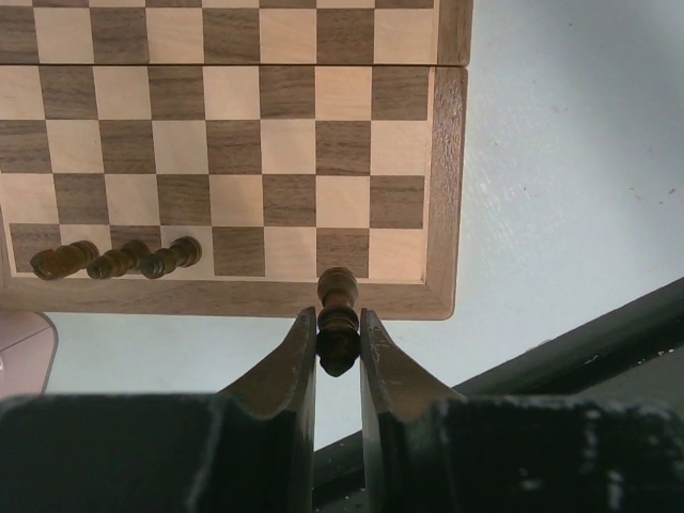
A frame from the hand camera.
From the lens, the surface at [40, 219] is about 24.3 centimeters away.
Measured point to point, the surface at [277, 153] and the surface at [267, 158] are 0.6 centimeters apart.
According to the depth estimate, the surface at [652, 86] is 24.3 centimeters from the camera.
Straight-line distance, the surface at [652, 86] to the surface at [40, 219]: 36.9 centimeters.
